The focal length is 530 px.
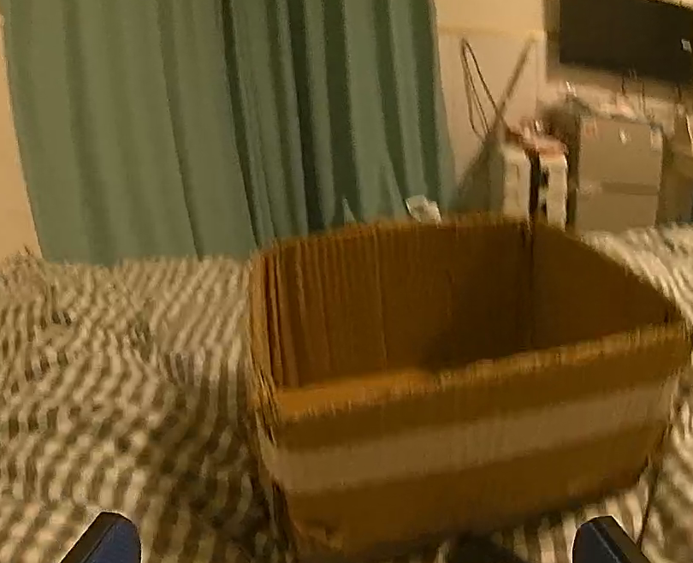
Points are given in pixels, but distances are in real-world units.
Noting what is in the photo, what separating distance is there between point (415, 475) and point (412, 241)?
25.3cm

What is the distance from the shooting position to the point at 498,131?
229.9 centimetres

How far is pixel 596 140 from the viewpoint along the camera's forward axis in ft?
6.30

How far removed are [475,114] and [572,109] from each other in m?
0.46

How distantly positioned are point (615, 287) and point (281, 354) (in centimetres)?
29.6

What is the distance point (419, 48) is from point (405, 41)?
2.67 inches

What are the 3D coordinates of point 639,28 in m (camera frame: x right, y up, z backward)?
(1.336, 1.249, -1.994)

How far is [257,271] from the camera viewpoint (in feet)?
1.30

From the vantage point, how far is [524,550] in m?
0.31

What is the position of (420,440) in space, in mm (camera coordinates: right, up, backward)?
(38, -80, -256)

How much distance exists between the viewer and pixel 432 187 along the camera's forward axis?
2412 millimetres

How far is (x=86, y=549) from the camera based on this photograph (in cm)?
8.2

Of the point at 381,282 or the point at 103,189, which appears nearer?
the point at 381,282

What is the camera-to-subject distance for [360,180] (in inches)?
92.36

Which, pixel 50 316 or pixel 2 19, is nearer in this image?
pixel 50 316

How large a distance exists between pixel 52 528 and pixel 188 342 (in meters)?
0.33

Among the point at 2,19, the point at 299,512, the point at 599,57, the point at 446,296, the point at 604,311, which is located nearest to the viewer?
the point at 299,512

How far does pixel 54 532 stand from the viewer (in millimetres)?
242

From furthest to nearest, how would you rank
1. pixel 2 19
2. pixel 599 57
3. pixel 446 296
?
pixel 599 57, pixel 2 19, pixel 446 296

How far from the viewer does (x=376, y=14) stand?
2176mm

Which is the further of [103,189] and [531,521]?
[103,189]

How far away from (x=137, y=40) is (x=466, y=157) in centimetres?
154.8

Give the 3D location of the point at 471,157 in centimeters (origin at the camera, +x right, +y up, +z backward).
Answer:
(57.6, 59.0, -237.7)
